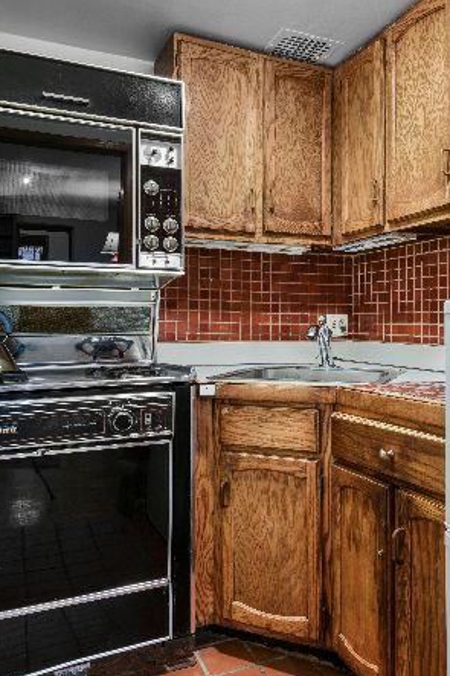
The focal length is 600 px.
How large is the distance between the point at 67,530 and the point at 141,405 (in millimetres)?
438

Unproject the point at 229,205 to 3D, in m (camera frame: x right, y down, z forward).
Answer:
(0.02, -0.53, 2.41)

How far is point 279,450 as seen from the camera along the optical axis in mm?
2033

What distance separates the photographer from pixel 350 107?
2441 mm

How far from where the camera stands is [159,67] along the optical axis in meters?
2.63

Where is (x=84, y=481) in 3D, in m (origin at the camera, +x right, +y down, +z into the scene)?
(-0.43, 0.45, 1.93)

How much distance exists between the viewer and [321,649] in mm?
1982

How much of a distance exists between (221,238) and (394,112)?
802 millimetres

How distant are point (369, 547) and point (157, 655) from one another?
824 mm

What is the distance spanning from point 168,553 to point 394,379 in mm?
1081

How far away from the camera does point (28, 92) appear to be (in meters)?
2.05

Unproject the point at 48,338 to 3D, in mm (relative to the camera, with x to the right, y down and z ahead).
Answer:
(-658, 0, 2352)

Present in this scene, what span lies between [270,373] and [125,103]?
48.4 inches

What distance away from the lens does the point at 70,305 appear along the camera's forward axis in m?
2.39

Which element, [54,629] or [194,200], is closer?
[54,629]

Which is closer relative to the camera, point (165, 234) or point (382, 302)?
point (165, 234)

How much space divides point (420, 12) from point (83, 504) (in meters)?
1.97

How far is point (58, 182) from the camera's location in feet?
6.90

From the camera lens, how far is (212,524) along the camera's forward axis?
7.01 feet

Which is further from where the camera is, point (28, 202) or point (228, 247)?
point (228, 247)

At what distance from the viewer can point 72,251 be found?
2.11 metres
